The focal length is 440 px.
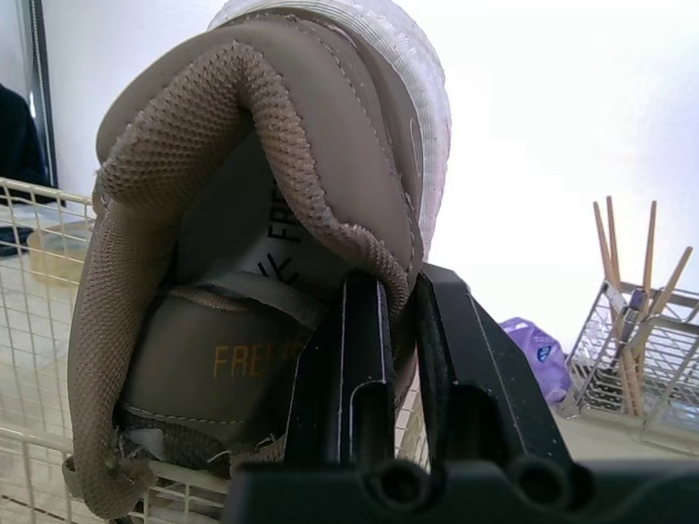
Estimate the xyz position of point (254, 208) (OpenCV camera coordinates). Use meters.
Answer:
(-0.023, -0.013, 0.106)

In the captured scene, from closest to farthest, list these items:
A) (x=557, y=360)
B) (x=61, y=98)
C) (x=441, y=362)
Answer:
(x=441, y=362)
(x=557, y=360)
(x=61, y=98)

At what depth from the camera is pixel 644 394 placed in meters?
0.479

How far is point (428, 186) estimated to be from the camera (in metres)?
0.110

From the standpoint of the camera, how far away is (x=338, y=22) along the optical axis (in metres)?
0.095

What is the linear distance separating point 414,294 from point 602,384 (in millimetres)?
505

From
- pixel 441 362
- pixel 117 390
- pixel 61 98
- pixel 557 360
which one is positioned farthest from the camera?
pixel 61 98

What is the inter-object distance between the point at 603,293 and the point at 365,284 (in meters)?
0.484

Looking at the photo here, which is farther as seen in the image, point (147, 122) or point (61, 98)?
point (61, 98)

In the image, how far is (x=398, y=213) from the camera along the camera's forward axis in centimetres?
8.3

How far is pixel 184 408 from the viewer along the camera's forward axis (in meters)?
0.105

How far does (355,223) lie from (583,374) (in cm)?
52.0

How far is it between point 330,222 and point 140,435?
0.259 ft

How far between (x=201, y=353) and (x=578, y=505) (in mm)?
84

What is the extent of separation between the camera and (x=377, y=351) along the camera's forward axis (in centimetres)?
6.6

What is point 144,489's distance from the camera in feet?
0.368

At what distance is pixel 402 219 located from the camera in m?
0.084

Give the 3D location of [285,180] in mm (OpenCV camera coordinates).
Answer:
(-10, -13, 70)

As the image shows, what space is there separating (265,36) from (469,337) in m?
0.059

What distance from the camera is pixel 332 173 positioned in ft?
0.230

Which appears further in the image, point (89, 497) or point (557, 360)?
point (557, 360)

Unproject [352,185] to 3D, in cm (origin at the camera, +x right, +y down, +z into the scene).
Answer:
(0.1, -1.3, 7.3)

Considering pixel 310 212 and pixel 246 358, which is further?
pixel 246 358
